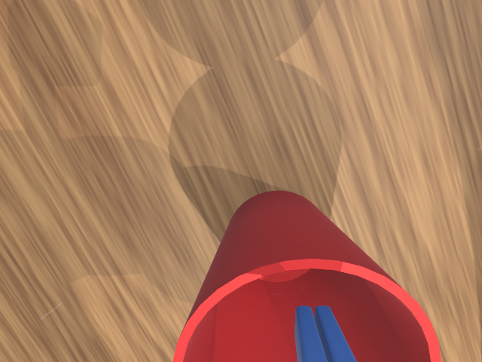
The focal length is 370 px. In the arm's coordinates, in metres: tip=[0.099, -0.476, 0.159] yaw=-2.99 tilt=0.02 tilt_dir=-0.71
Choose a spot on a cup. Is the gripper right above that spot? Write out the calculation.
Cup: pixel (273, 299)
Spot straight below the gripper: (281, 210)
Error right in the image ≈ -0.004 m
Error up in the image ≈ -0.046 m
Image right, in the arm's axes = (cos(yaw), sin(yaw)) = (cos(-2.99), sin(-2.99)) = (-0.989, -0.151)
Image up, in the arm's axes = (-sin(yaw), cos(yaw)) = (0.151, -0.989)
Move = error right × image right + error up × image up = -0.004 × (-0.989, -0.151) + (-0.046) × (0.151, -0.989) = (-0.003, 0.046) m
New position = tip + move = (0.099, -0.476) + (-0.003, 0.046) = (0.096, -0.430) m
Distance to move = √((-0.003)² + 0.046²) = 0.046 m
Lined up (within 0.02 m)? 0.046 ≥ 0.02, so no
